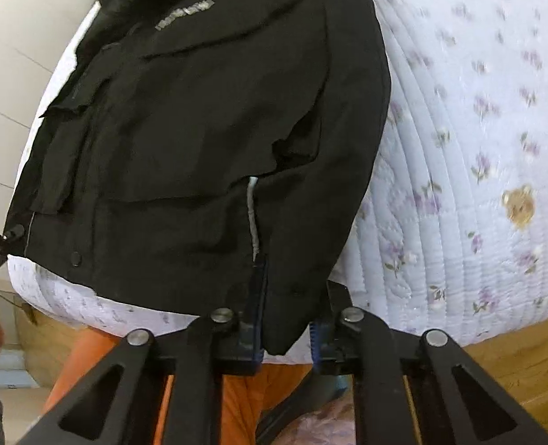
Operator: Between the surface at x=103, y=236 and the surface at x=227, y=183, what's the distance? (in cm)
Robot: ~13.1 centimetres
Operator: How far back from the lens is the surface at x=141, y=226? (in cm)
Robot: ~19.1 centimetres
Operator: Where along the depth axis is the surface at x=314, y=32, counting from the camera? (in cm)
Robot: ~16.1 centimetres
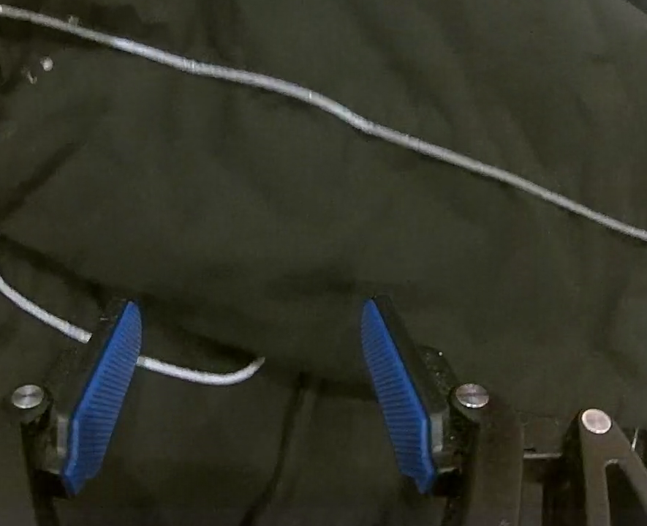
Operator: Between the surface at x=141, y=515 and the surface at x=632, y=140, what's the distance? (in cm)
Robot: ~28.1 centimetres
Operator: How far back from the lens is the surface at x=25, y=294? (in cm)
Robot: ~13.7 centimetres
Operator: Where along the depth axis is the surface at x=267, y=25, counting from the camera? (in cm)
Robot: ~14.5 centimetres
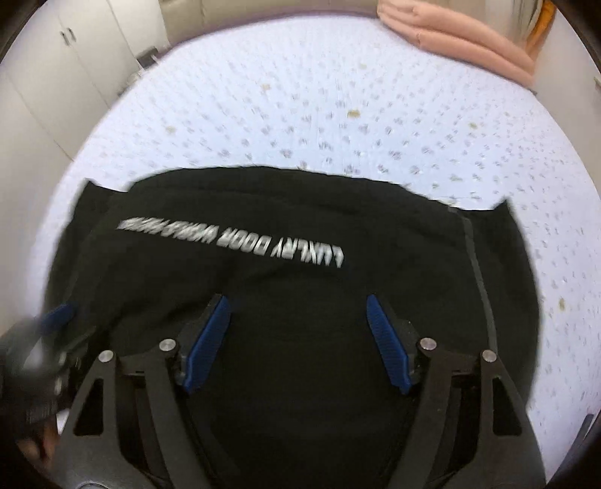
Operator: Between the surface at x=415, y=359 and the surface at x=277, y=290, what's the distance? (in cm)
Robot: ~8.8 centimetres
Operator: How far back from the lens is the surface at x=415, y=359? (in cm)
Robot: ~6.7 centimetres
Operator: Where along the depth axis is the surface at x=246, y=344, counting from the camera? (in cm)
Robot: ~11.3 centimetres
